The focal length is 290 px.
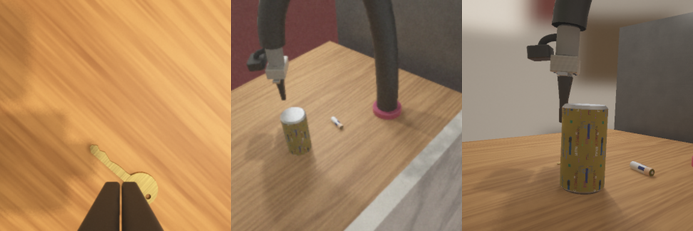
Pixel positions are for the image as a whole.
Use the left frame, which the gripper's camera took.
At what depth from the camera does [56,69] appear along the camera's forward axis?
0.194 meters

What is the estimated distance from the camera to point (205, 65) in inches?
7.64

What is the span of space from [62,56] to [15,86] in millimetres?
37

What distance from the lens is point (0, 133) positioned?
198mm

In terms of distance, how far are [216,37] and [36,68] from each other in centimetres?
12.3

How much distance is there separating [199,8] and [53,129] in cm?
12.8

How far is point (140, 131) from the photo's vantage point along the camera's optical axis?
0.198 m

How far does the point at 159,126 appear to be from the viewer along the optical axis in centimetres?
19.8

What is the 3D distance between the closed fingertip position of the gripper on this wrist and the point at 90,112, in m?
0.086

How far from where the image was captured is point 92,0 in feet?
0.623

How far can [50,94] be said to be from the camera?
0.196 metres

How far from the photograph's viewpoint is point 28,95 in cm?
19.6

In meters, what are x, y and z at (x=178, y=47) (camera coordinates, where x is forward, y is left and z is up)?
(0.193, -0.042, 0.046)

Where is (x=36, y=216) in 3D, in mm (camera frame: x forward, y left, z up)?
(204, 55, -71)

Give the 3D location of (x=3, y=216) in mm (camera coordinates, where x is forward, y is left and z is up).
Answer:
(203, 78, -70)

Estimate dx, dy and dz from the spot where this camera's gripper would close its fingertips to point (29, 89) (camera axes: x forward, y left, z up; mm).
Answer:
(75, 60, 50)

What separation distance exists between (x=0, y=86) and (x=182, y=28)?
5.03 inches

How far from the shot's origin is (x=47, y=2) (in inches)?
7.48

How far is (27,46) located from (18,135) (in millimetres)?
60

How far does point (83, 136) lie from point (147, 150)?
4.5cm
